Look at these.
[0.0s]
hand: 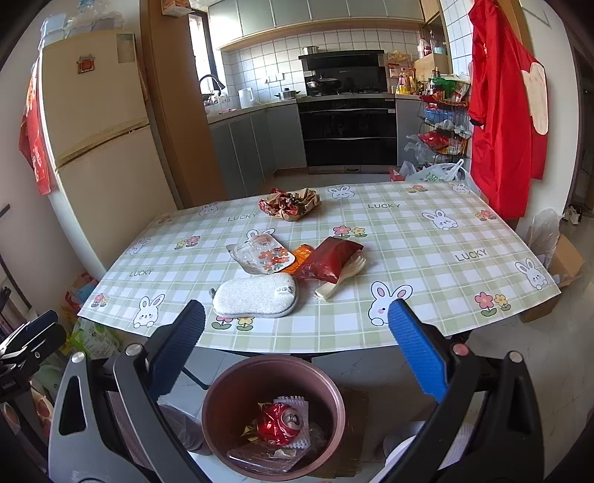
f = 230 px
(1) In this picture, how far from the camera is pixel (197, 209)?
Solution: Approx. 78.8 centimeters.
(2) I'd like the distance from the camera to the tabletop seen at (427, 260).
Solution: Approx. 40.4 centimeters.
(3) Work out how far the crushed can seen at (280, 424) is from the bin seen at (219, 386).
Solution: Approx. 13.8 centimeters.
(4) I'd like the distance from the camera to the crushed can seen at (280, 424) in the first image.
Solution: Approx. 32.0 centimeters.
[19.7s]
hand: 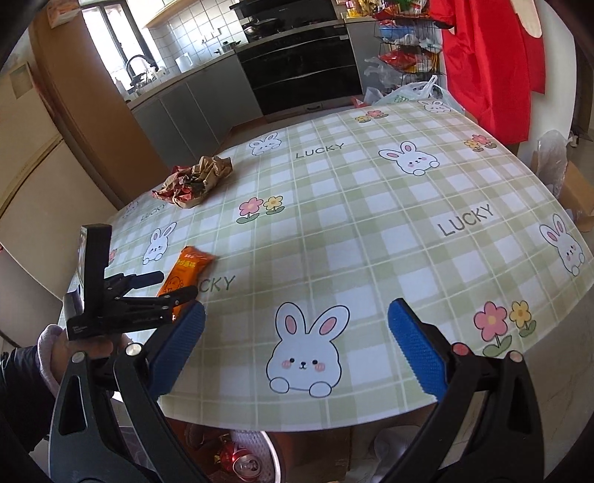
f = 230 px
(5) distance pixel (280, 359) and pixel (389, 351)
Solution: Approx. 10.1 centimeters.
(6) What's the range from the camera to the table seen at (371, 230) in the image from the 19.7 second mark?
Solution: Approx. 25.7 centimeters.
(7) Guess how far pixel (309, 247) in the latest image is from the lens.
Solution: Approx. 27.0 centimeters.
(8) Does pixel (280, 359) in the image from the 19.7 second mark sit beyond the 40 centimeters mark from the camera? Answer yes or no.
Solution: No.
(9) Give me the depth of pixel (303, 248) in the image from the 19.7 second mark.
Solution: Approx. 27.1 centimeters.
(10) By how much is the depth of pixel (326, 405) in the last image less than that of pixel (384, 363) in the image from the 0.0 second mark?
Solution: 53.0 centimeters.
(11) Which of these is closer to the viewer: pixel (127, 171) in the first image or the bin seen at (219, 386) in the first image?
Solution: The bin seen at (219, 386) in the first image.
